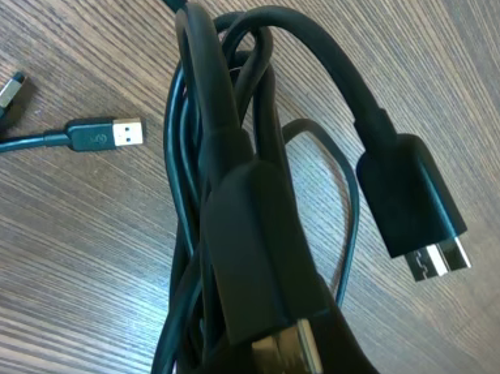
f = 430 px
To fit around the chunky black plug seen at (418, 218), the fingers should spread 1.6 cm.
Judging from the image, the chunky black plug seen at (418, 218) is about 2.9 cm long.
